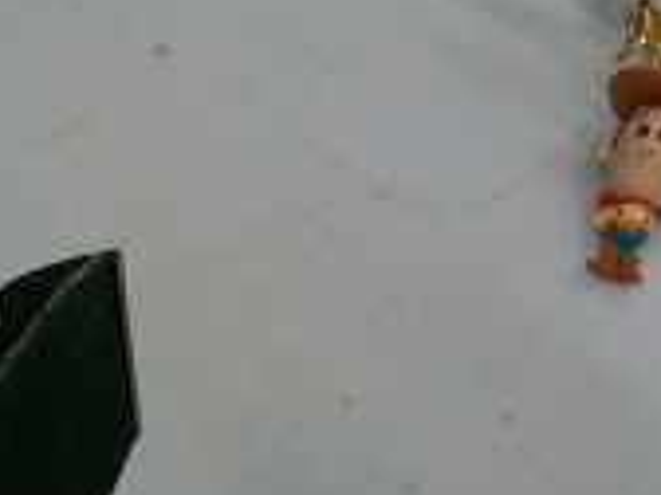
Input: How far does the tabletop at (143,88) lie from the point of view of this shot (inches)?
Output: 13.7in
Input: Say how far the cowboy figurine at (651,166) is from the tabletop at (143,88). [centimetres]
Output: 20.0cm
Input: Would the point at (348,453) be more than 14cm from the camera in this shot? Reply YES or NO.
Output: YES
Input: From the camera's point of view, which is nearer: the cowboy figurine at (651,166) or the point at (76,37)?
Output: The cowboy figurine at (651,166)
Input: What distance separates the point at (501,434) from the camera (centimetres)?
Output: 22.1cm
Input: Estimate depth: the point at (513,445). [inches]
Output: 8.6in
